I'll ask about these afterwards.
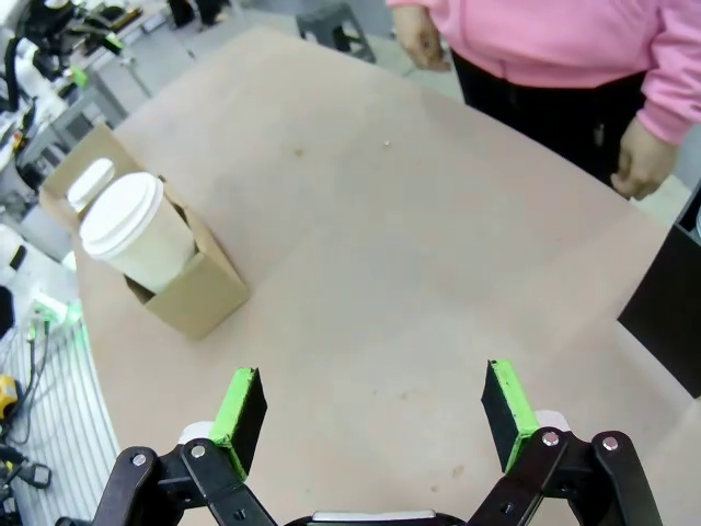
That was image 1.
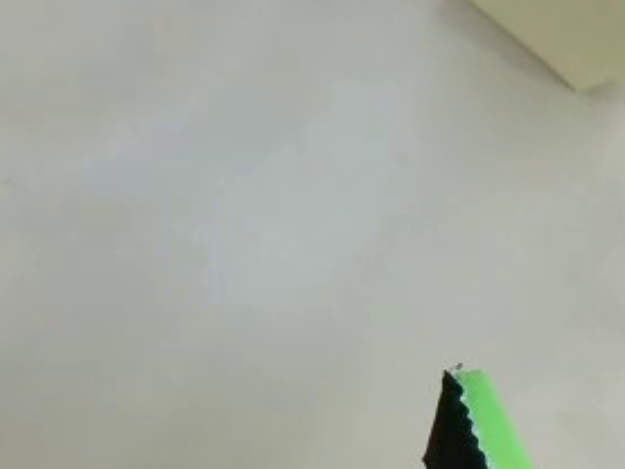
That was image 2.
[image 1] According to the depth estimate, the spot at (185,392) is 39.0 cm from the camera.
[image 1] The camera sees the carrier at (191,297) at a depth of 37.4 cm.
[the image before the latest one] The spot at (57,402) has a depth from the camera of 62.3 cm.
